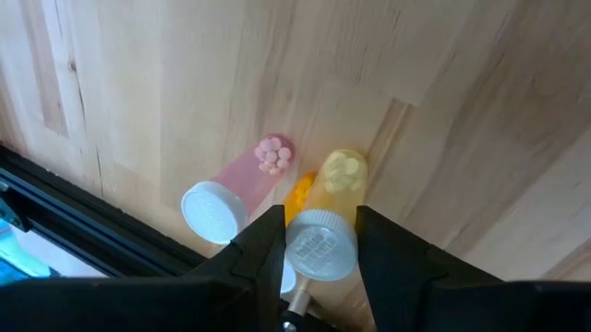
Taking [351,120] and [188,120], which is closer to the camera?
[351,120]

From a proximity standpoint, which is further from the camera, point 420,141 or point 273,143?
point 273,143

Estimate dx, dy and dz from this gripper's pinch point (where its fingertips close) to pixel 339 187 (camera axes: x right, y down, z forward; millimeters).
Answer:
(7, -11, 12)

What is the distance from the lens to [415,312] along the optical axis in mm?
63

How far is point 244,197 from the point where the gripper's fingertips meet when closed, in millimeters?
35

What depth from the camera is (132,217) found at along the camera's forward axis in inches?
10.14

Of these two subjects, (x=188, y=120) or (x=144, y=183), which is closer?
(x=188, y=120)

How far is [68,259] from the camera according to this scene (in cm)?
33.7

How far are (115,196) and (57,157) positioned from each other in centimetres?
6.3

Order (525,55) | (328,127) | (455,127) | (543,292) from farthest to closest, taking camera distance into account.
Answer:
(328,127) → (455,127) → (525,55) → (543,292)

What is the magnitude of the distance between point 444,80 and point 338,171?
5.8cm

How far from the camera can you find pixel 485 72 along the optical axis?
11.7cm

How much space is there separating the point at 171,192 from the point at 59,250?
21.9cm

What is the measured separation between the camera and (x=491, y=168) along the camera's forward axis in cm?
13.3

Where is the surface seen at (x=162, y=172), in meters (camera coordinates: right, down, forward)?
(-0.098, 0.003, 0.217)

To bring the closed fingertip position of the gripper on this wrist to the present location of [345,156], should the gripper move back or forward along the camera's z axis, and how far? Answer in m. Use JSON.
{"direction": "forward", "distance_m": 0.040}

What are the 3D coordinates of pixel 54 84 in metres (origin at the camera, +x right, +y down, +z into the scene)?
(-0.175, -0.061, 0.213)

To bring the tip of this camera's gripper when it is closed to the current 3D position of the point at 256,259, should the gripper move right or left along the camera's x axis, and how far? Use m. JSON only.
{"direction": "left", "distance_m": 0.019}

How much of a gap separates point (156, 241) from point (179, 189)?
0.061m

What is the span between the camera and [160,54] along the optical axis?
0.552ft

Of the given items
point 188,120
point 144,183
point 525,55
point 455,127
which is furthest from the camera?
point 144,183

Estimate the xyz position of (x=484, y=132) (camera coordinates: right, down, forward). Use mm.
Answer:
(80, -15, 127)

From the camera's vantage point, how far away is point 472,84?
0.120 m

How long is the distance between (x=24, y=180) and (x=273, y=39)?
0.270 metres

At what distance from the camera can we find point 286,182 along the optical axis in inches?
7.02

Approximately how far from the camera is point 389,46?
0.125 meters

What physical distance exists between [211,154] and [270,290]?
5.26 inches
